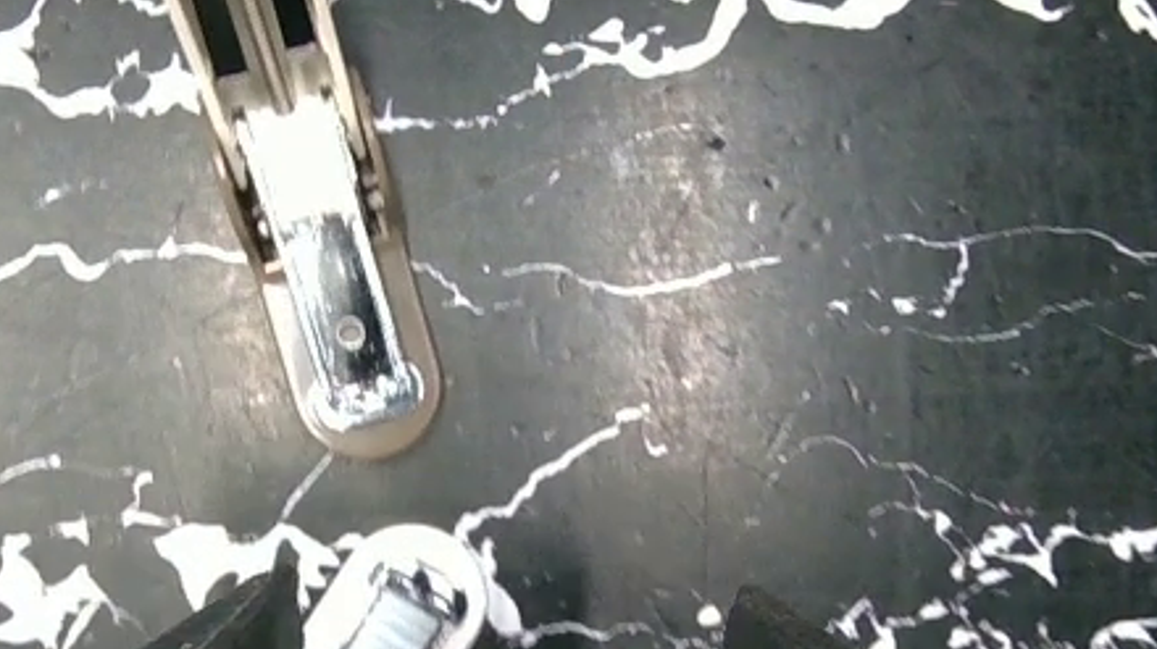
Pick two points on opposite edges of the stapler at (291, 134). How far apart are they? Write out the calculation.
Physical size ~ 2.7 cm
Opposite edges: (217, 160), (369, 109)
Apparent size = sqrt((369 - 217)**2 + (160 - 109)**2) = 160 px
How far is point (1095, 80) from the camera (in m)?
0.207
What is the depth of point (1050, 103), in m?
0.206
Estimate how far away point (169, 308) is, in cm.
19.0
